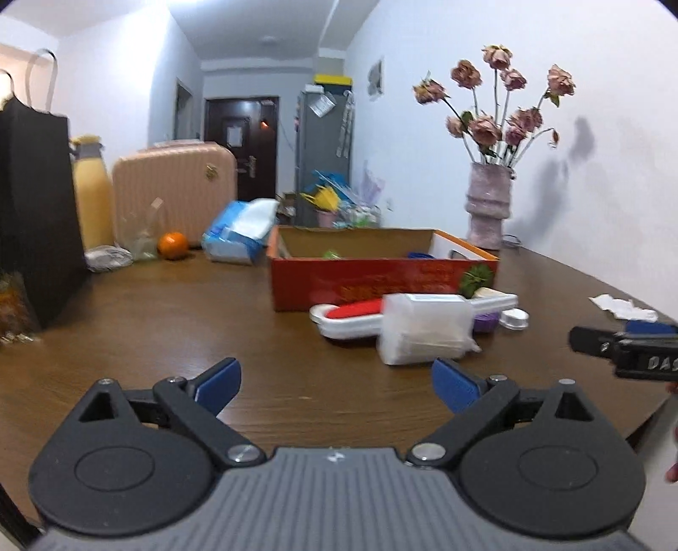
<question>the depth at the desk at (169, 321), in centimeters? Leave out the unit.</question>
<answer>36</answer>
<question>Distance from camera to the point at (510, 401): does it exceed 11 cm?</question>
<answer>No</answer>
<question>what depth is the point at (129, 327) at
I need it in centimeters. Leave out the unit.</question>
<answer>33</answer>
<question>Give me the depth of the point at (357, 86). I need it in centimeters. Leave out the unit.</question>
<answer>274</answer>
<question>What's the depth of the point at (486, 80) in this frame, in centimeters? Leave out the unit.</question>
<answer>98</answer>
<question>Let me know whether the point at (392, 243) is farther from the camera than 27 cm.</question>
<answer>Yes</answer>
